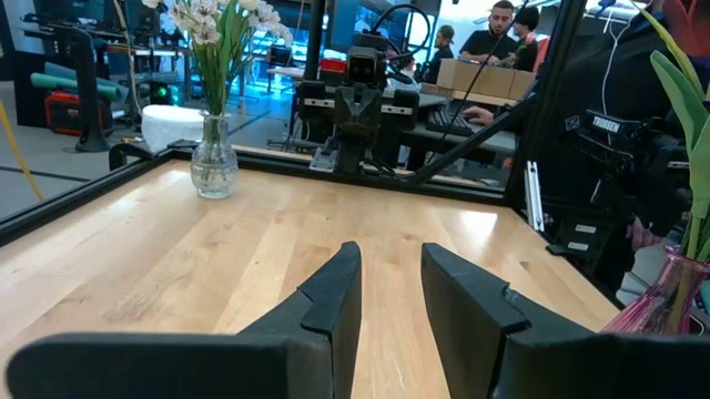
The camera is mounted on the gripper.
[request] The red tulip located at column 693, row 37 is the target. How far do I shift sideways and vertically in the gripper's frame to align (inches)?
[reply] right 7.0 in; up 2.9 in
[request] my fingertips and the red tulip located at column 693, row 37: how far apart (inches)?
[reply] ~9.0 in
